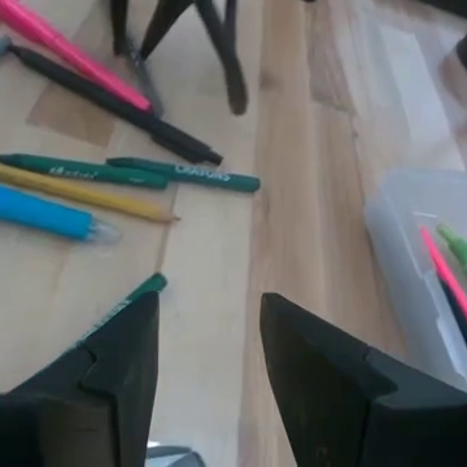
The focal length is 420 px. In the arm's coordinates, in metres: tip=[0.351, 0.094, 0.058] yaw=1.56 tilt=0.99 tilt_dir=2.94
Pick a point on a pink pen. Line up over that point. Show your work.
Pink pen: at (44, 36)
Spot straight below the gripper: (144, 386)
Offset right in the picture ≈ -0.073 m
Offset up in the picture ≈ 0.207 m
Picture right, in the arm's axes = (cos(yaw), sin(yaw)) = (cos(1.56), sin(1.56)) = (0.011, 1.000)
Picture up, in the arm's axes = (-sin(yaw), cos(yaw)) = (-1.000, 0.011)
Move = offset right × picture right + offset up × picture up = -0.073 × (0.011, 1.000) + 0.207 × (-1.000, 0.011) = (-0.208, -0.071) m
Goal = tip + move = (0.351, 0.094) + (-0.208, -0.071) = (0.143, 0.023) m
Length of the move = √((-0.208)² + (-0.071)²) = 0.220 m
Lined up to begin with (within 0.02 m)? 0.220 ≥ 0.02, so no
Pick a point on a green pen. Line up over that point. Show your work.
Green pen: at (191, 174)
Spot straight below the gripper: (144, 386)
Offset right in the picture ≈ 0.022 m
Offset up in the picture ≈ 0.115 m
Picture right, in the arm's axes = (cos(yaw), sin(yaw)) = (cos(1.56), sin(1.56)) = (0.011, 1.000)
Picture up, in the arm's axes = (-sin(yaw), cos(yaw)) = (-1.000, 0.011)
Move = offset right × picture right + offset up × picture up = 0.022 × (0.011, 1.000) + 0.115 × (-1.000, 0.011) = (-0.115, 0.023) m
Goal = tip + move = (0.351, 0.094) + (-0.115, 0.023) = (0.236, 0.117) m
Length of the move = √((-0.115)² + 0.023²) = 0.117 m
Lined up to begin with (within 0.02 m)? 0.117 ≥ 0.02, so no
